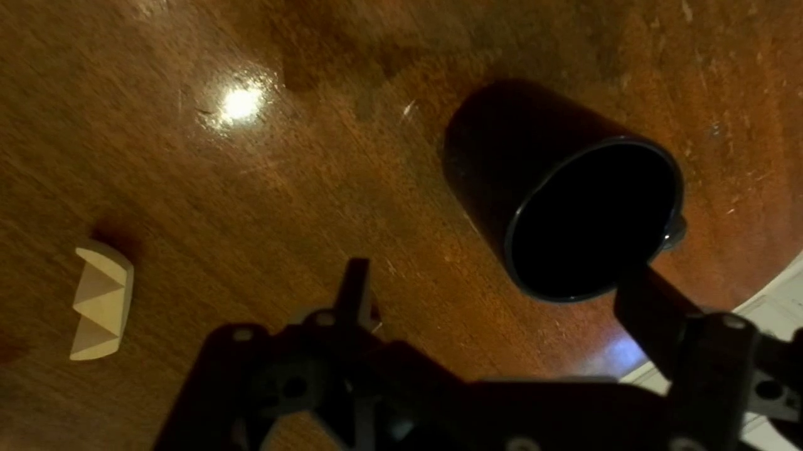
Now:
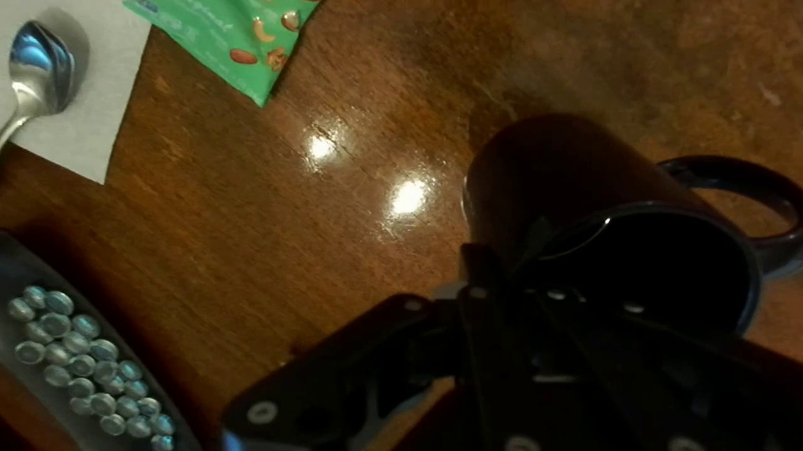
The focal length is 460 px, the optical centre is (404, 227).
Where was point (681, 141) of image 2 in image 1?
[604, 37]
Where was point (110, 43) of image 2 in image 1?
out of view
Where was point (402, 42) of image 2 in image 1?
out of view
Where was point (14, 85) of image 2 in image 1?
out of view
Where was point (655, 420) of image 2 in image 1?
on the gripper
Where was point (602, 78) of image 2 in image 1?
out of view
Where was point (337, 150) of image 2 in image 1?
out of view
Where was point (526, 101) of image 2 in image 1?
out of view
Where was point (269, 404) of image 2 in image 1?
on the gripper
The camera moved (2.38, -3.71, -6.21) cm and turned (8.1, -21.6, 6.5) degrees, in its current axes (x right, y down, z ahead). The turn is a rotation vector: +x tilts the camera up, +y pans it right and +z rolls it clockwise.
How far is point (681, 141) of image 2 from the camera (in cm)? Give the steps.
Match in image 1: (604, 37)
Lens distortion: small
Corrected for the turn = (604, 37) rotated by (-8.1, 21.6, -6.5) degrees = (815, 33)
Parallax in x = 815 - 681 = 134 px
Pixels from centre = 815 - 404 = 411 px
Depth = (focal length × move right - pixels from centre × move ahead) / parallax = (460 × 2.38 - 411 × (-6.21)) / 134 = (1094.8 - (-2552.31)) / 134 = 3647.11 / 134 = 27.2 cm
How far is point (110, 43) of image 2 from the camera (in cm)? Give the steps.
Match in image 1: out of view, so can't triangulate
Depth ≈ 26.9 cm
